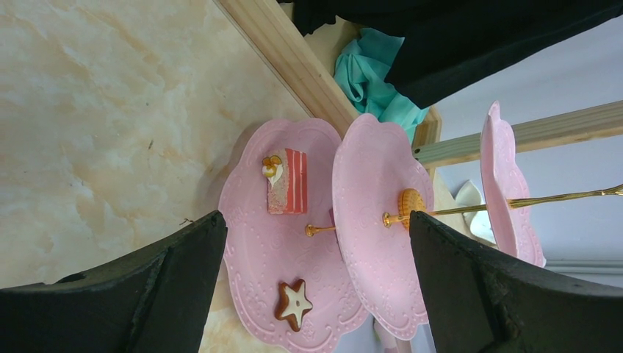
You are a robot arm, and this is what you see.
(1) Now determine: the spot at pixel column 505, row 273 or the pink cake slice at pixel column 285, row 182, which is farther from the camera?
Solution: That's the pink cake slice at pixel column 285, row 182.
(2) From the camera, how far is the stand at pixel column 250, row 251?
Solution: It's about 0.302 meters away.
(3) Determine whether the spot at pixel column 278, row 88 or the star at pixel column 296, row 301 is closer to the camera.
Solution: Closer: the star at pixel column 296, row 301
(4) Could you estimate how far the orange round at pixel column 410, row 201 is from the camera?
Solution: Maybe 0.328 meters.
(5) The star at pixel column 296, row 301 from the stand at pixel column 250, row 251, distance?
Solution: About 0.073 meters.
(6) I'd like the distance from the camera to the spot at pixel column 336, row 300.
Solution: Around 0.380 meters.
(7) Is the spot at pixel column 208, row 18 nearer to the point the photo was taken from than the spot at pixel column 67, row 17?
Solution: No
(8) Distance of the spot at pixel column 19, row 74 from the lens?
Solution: It's about 0.199 meters away.
